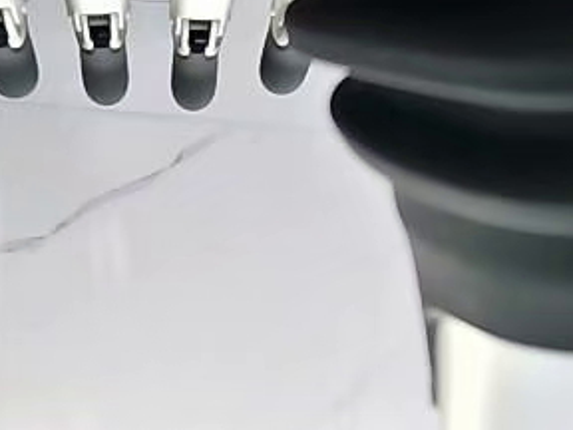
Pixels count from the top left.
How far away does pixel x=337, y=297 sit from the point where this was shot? 82.0 centimeters
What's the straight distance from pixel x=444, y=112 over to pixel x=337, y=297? 76.5 centimeters
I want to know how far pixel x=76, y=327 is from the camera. 72.4 centimeters
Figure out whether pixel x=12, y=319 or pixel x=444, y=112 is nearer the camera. pixel x=444, y=112
